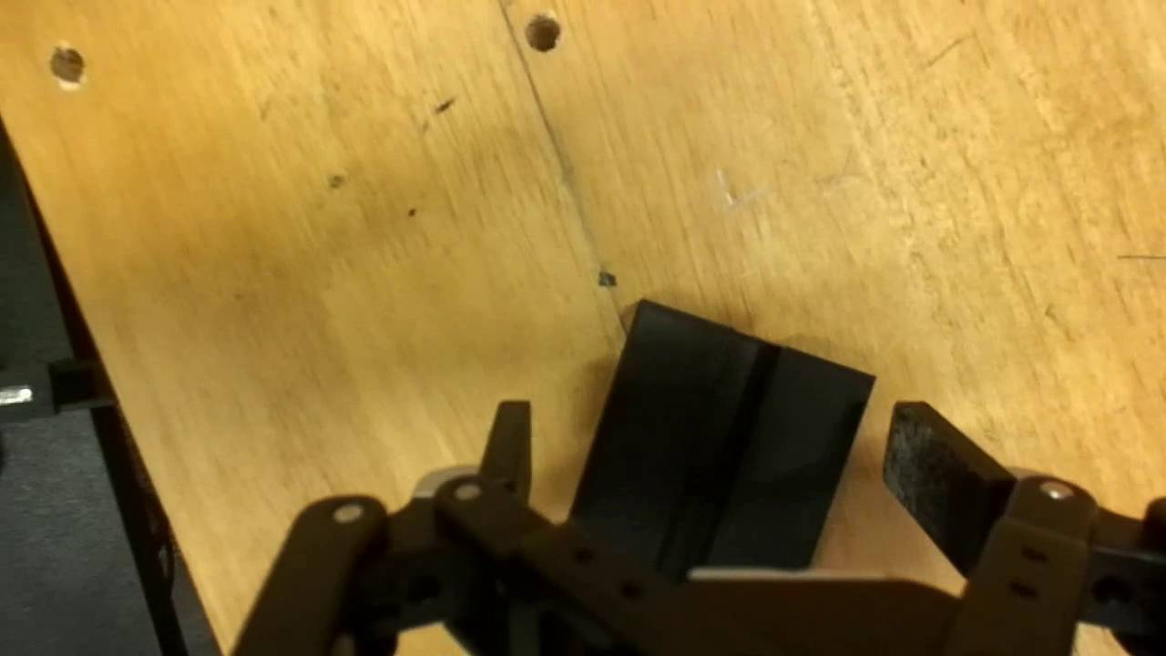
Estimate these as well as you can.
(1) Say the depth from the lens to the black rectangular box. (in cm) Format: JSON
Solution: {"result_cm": 16.9}
